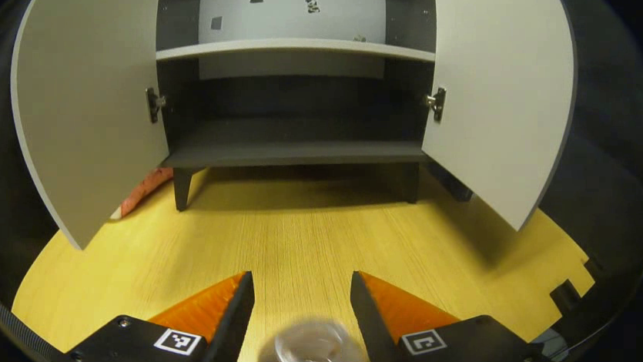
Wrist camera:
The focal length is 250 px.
Question: Am I right that pixel x=242, y=105 is closer to the camera than pixel x=329, y=256, or not? Yes or no?
Answer: no

Question: Am I right that pixel x=165, y=15 is closer to the camera than pixel x=476, y=67, or not? Yes or no?
Answer: no

Question: Am I right that pixel x=128, y=172 is closer to the camera than pixel x=137, y=208, or not? Yes or no?
Answer: yes

